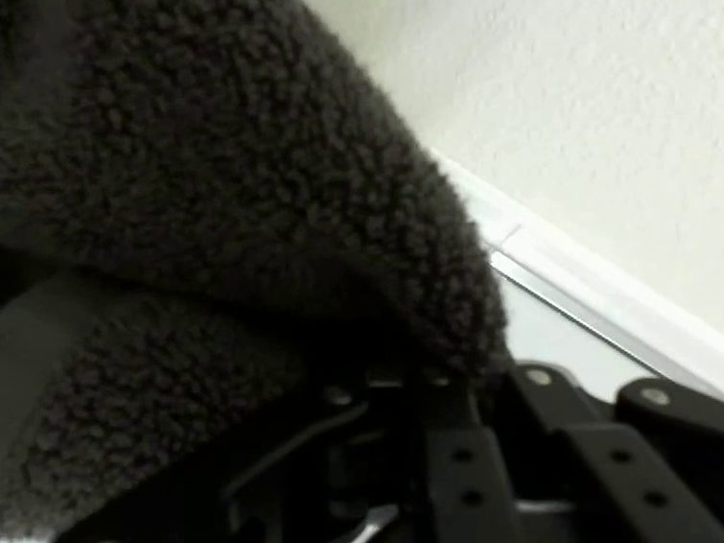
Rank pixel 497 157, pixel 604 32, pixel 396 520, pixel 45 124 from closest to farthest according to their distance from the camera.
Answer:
pixel 396 520 < pixel 45 124 < pixel 604 32 < pixel 497 157

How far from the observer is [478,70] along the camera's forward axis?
0.51m

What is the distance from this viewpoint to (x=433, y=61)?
1.719 feet

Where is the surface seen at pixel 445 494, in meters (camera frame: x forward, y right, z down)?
(0.090, 0.010, 0.028)

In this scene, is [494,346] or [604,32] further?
[604,32]

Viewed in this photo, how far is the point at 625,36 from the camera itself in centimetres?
44.5

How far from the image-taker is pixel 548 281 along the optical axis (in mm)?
638

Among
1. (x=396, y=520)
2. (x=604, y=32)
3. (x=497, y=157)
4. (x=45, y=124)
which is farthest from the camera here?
(x=497, y=157)

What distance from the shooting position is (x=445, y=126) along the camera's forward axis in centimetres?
56.4

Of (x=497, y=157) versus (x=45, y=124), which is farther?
(x=497, y=157)

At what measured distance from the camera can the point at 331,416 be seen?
11.4 cm

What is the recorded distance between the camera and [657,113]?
47.2 cm

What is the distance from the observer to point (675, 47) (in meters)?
0.44

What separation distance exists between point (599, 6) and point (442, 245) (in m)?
0.37

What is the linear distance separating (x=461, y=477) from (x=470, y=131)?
488 millimetres

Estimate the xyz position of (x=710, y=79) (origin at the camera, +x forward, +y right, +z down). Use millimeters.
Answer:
(440, 211, -117)

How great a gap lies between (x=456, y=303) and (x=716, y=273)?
48.1 centimetres

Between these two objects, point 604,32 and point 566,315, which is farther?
point 566,315

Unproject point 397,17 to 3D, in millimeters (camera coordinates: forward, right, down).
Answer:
(509, 25, -184)

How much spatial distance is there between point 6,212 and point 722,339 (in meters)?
0.59

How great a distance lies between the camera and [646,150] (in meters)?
0.49

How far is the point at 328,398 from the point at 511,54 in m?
0.42

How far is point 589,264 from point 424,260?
1.655 ft
